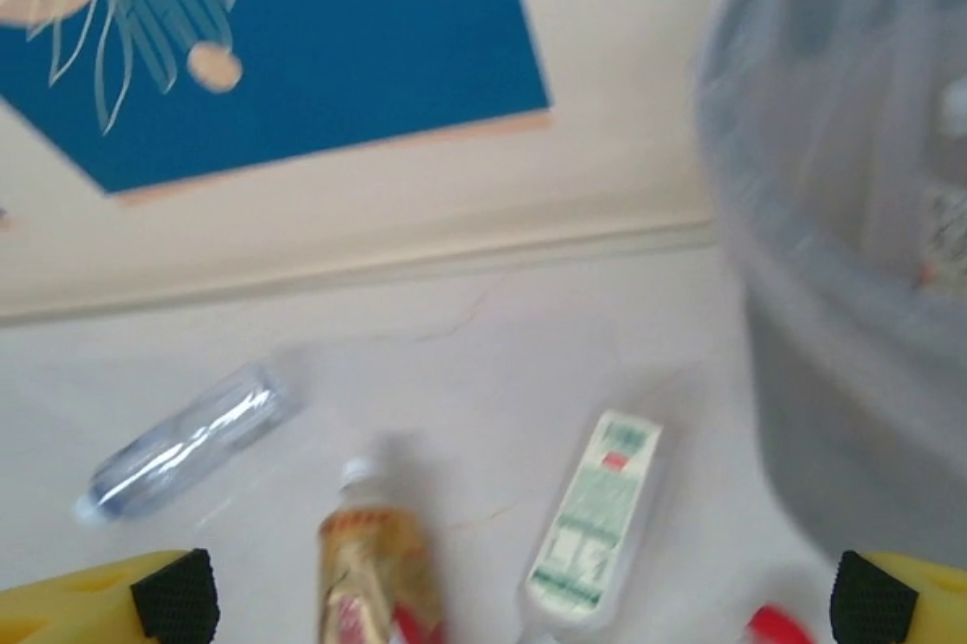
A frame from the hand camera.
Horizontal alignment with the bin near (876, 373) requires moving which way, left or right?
Right
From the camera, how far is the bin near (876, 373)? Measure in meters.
0.176 metres
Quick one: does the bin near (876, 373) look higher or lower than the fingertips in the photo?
Higher
